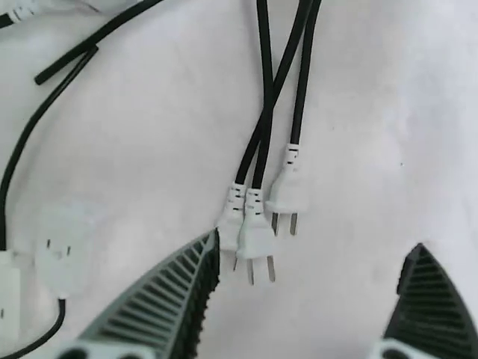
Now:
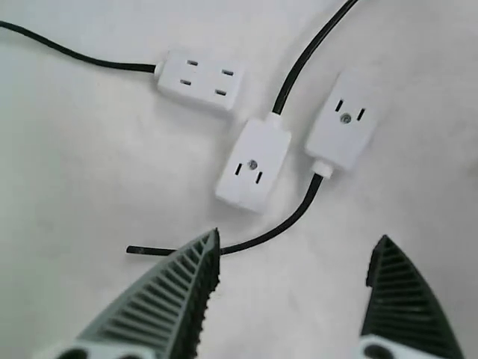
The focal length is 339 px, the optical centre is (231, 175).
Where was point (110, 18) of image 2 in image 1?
out of view
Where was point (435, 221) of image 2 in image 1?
hidden
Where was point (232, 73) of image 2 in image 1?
out of view
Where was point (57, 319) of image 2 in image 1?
out of view
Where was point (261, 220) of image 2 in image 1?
[40, 327]
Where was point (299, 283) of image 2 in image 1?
out of view
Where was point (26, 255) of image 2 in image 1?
out of view
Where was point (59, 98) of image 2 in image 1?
out of view
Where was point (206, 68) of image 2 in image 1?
out of view
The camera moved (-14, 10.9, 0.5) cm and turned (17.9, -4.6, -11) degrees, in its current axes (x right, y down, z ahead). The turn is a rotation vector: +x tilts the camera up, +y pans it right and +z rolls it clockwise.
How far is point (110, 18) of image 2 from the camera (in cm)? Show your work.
Same point in image 1: out of view, so can't triangulate
Depth ≈ 19.5 cm
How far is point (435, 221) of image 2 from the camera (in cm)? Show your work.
Same point in image 1: hidden, so can't triangulate
Depth ≈ 16.9 cm
